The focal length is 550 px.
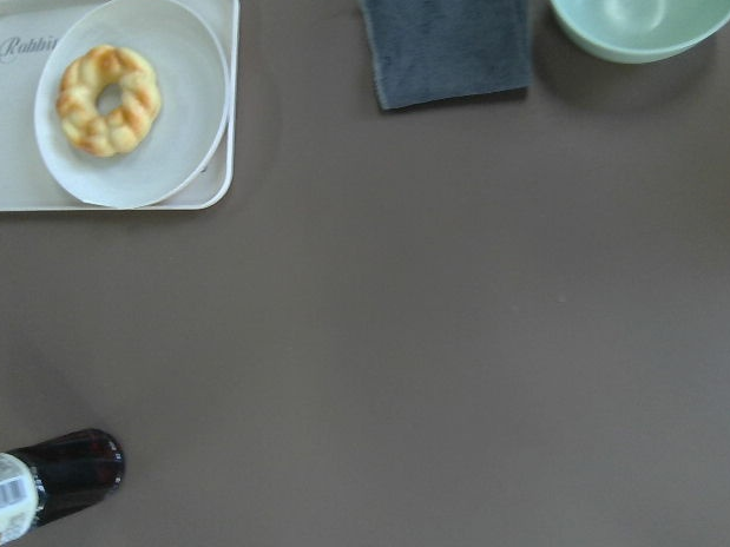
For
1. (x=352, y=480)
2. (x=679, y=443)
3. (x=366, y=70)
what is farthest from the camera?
(x=366, y=70)

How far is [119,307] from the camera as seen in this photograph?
20.02 inches

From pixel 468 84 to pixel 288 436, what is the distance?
0.329 meters

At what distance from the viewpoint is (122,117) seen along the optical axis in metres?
0.491

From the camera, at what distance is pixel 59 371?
1.697 ft

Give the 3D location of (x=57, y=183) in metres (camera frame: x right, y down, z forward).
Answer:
(-0.302, -0.089, 0.537)

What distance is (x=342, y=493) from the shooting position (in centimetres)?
44.3

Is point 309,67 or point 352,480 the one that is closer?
point 352,480

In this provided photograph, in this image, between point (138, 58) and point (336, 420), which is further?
point (138, 58)

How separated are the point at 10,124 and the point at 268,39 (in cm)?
28.8

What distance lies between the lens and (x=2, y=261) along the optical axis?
54.5cm

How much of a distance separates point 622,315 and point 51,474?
446 mm

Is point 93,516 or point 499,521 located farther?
point 93,516

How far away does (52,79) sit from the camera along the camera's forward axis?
1.723 feet

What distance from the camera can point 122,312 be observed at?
507mm

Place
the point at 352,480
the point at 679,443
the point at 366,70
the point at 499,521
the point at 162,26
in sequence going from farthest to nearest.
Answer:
the point at 162,26
the point at 366,70
the point at 352,480
the point at 499,521
the point at 679,443

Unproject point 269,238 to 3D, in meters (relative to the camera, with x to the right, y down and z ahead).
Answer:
(-0.084, -0.031, 0.479)

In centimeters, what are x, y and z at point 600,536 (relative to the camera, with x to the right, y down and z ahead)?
(17.2, 19.2, 39.6)

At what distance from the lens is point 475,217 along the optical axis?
0.438m

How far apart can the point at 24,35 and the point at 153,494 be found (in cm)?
47.9

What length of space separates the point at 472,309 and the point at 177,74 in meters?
0.345

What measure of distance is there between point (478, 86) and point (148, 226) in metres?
0.321

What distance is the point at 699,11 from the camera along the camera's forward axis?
15.60 inches
